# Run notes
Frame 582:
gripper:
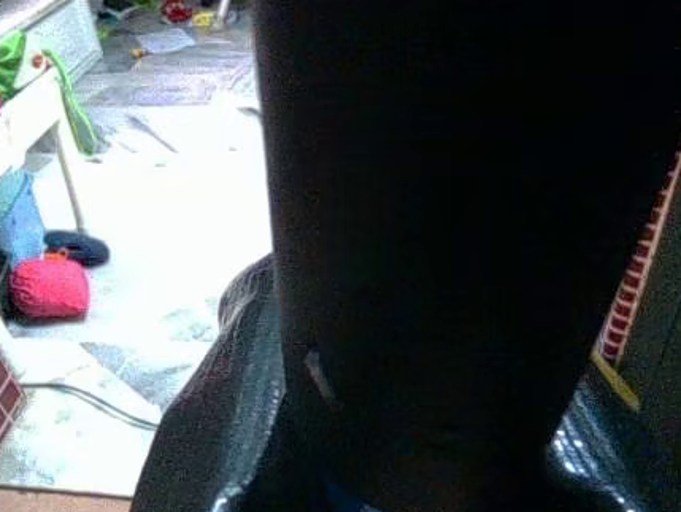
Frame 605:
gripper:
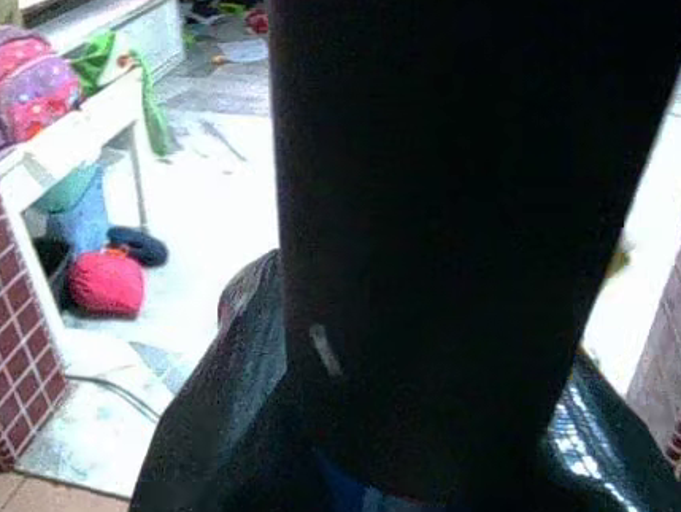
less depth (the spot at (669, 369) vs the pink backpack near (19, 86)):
The spot at (669, 369)
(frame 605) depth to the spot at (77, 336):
121.2 cm
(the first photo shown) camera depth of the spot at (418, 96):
4.8 cm
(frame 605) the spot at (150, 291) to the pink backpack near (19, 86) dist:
48.8 cm
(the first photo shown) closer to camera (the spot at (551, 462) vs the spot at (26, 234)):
The spot at (551, 462)
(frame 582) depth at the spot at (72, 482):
96.7 cm
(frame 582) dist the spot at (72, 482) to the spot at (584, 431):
105.4 cm
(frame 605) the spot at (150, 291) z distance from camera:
131.8 cm
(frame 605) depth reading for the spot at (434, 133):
5.2 cm
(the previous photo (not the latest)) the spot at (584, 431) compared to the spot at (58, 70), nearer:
The spot at (584, 431)
